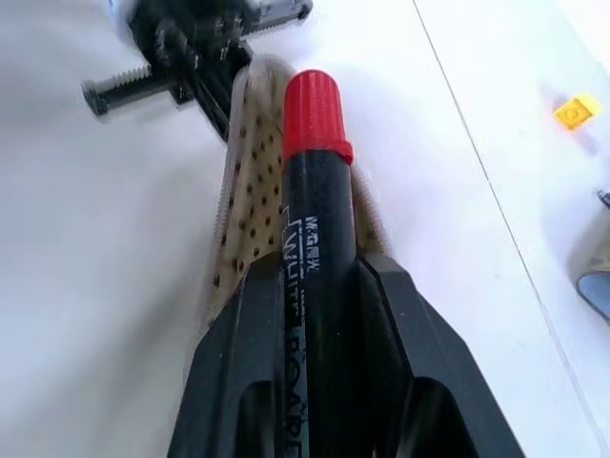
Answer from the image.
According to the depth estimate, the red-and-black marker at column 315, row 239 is 89mm from the camera.
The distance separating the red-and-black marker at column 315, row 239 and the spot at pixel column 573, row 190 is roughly 412mm.
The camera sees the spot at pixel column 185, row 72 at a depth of 175mm.
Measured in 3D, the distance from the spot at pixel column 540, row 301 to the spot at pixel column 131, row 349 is 297mm.
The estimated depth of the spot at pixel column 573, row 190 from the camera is 387mm.
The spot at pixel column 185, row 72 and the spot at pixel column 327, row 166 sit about 111mm from each other.
